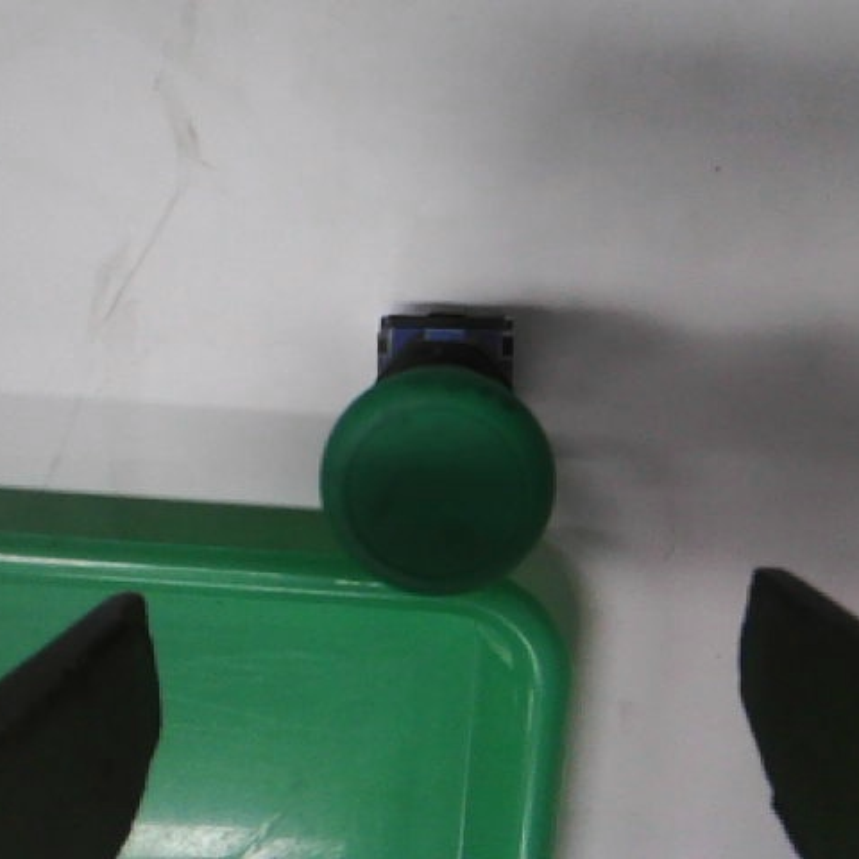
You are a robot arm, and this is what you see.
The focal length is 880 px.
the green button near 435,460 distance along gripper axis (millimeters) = 34
